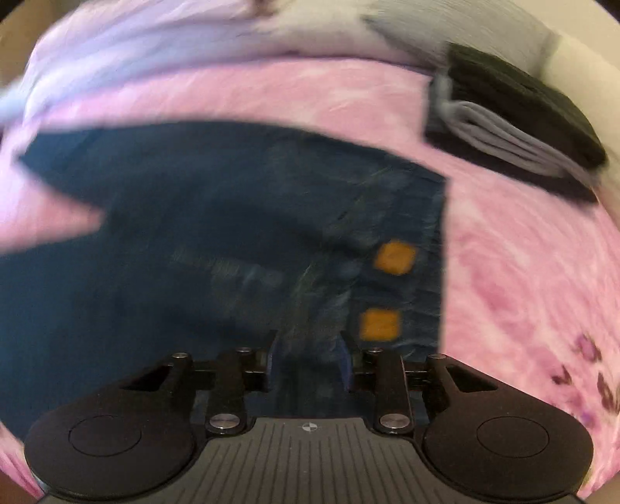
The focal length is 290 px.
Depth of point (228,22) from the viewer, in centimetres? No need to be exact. about 45 cm
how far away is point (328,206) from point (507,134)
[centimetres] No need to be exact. about 27 cm
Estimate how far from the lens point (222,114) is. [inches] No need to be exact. about 16 in
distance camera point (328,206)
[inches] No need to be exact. about 11 in
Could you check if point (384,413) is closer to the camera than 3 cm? no
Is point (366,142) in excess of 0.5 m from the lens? no
